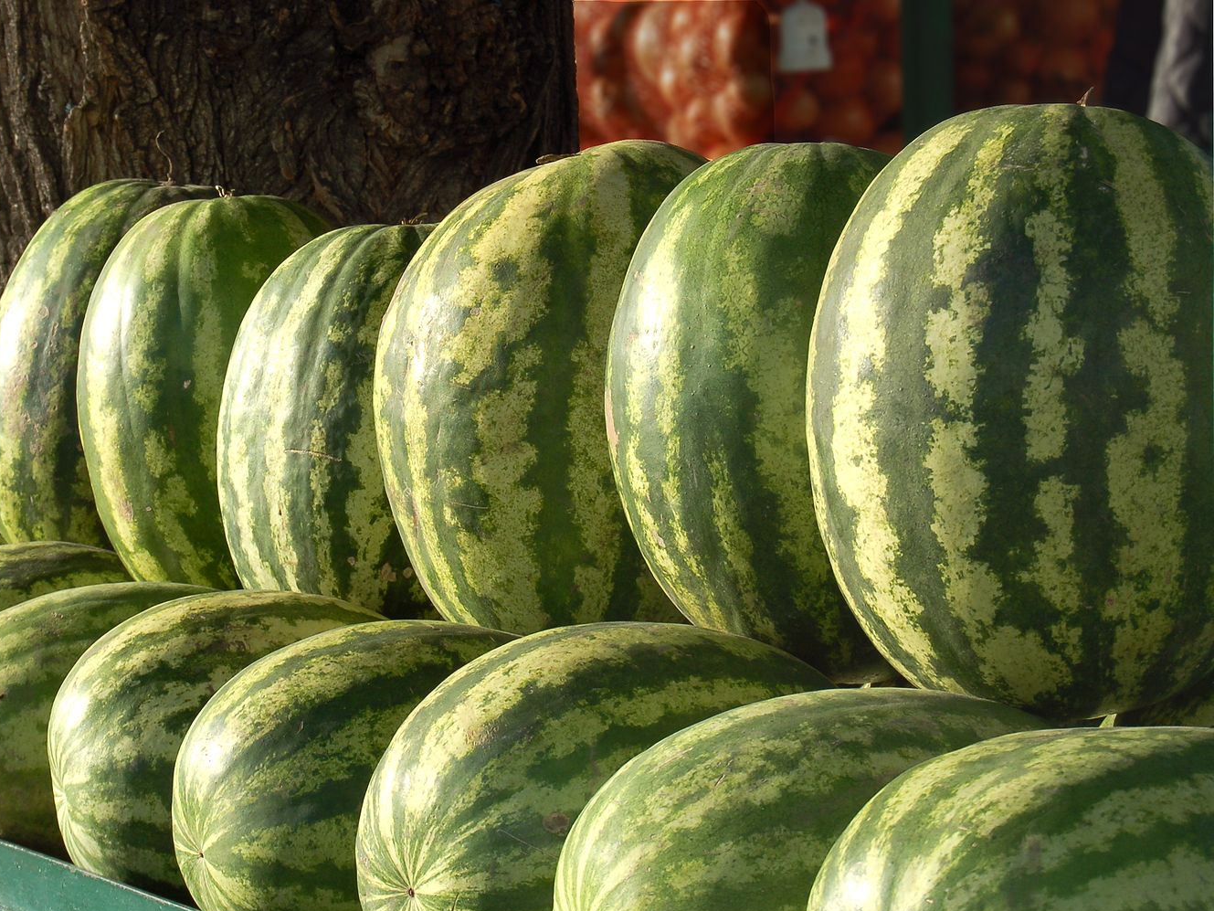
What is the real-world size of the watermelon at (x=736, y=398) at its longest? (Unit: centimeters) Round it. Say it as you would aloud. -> thirty-four centimetres
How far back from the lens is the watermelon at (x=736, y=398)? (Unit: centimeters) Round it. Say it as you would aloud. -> one hundred seventy-three centimetres
